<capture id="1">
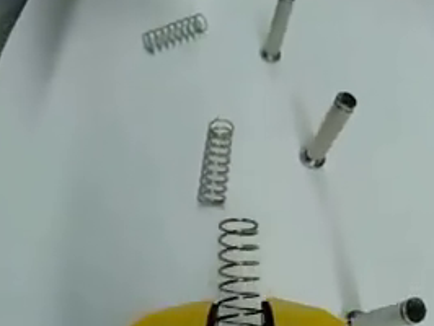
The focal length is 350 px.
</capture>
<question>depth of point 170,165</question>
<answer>roughly 20.1 cm</answer>
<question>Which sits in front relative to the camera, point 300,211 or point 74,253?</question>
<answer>point 74,253</answer>
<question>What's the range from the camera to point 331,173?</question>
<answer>roughly 20.9 cm</answer>
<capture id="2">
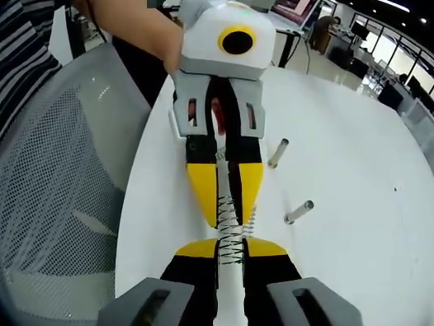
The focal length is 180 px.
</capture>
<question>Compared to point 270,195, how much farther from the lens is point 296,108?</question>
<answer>roughly 14.2 cm</answer>
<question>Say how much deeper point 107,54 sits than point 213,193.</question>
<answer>roughly 8.6 cm</answer>
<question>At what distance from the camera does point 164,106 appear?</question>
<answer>roughly 33.9 cm</answer>
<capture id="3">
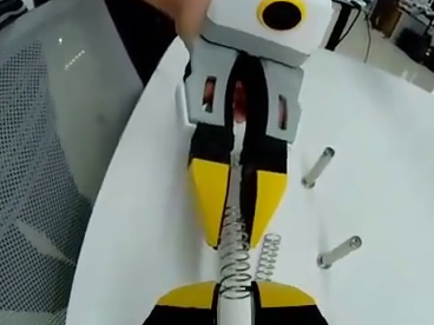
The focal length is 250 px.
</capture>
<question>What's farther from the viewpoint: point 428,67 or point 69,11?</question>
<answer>point 428,67</answer>
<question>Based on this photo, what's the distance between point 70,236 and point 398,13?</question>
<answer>roughly 550.5 cm</answer>
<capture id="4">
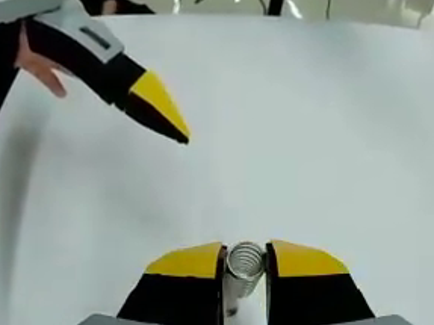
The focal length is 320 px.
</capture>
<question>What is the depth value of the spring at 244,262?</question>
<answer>roughly 12.6 cm</answer>
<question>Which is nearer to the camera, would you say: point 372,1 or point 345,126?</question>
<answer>point 345,126</answer>
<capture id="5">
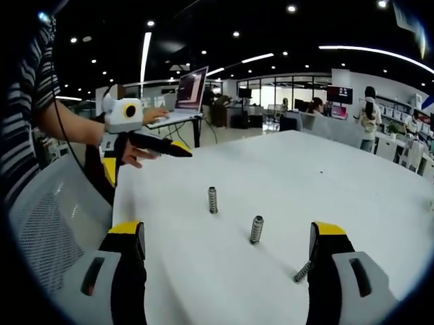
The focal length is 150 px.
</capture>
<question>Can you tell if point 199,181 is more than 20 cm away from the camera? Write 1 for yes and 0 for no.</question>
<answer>1</answer>
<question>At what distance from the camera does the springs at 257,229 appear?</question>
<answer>roughly 19.3 cm</answer>
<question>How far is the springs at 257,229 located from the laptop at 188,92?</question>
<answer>roughly 78.3 cm</answer>
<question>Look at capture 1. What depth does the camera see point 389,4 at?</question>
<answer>roughly 34.2 cm</answer>
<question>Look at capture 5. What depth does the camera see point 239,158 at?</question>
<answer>roughly 55.1 cm</answer>
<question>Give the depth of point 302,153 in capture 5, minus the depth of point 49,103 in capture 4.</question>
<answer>26.0 cm</answer>
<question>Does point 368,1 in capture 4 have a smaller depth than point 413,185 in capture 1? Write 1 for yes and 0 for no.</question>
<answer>0</answer>
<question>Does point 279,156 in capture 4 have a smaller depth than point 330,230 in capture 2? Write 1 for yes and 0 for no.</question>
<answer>0</answer>
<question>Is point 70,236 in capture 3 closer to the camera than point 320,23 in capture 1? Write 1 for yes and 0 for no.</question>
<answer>1</answer>
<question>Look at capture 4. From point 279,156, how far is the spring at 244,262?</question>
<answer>roughly 18.5 cm</answer>
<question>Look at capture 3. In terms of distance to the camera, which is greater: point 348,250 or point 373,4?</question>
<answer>point 373,4</answer>
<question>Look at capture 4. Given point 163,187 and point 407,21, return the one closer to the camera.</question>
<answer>point 163,187</answer>
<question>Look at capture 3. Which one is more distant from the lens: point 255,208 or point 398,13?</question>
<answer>point 398,13</answer>
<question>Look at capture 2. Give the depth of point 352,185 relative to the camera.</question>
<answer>roughly 26.3 cm</answer>
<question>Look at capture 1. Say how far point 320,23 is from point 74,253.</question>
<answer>roughly 27.9 cm</answer>
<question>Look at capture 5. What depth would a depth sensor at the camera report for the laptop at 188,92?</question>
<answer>roughly 75.4 cm</answer>
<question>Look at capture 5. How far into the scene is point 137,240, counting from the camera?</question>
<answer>roughly 7.1 cm</answer>
